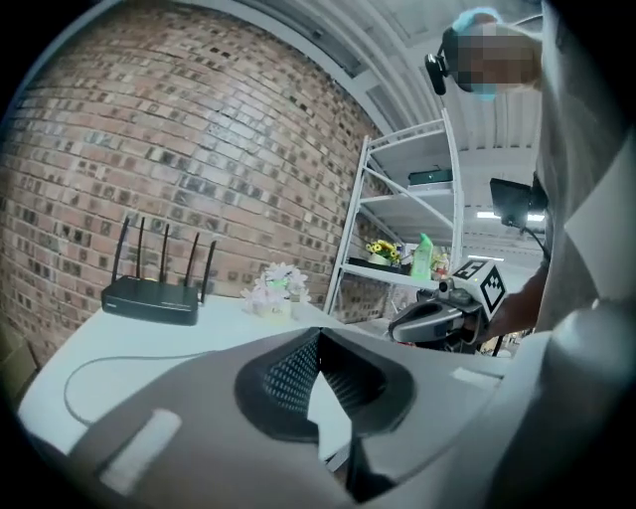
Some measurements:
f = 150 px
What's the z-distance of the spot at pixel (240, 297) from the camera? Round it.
60 cm
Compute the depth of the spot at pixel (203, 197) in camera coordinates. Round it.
47 cm
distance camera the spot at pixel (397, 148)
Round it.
83 cm
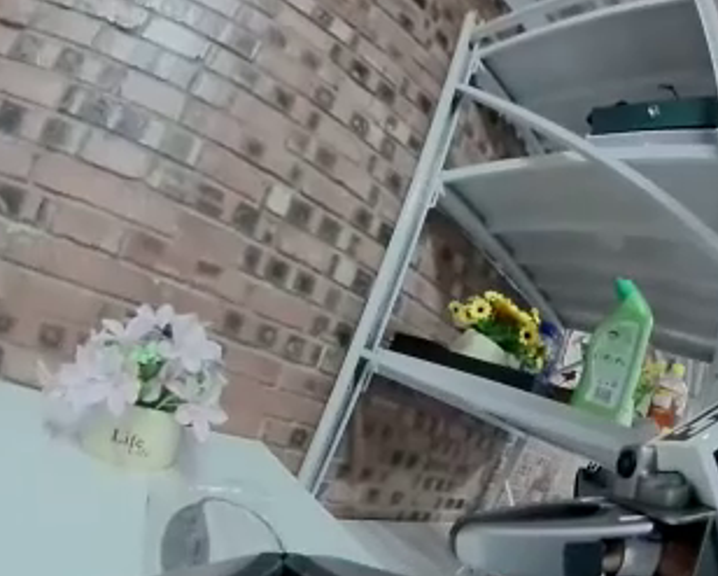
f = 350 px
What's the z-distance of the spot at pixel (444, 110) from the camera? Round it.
85 cm
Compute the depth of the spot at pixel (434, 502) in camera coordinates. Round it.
103 cm
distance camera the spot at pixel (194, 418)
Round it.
31 cm
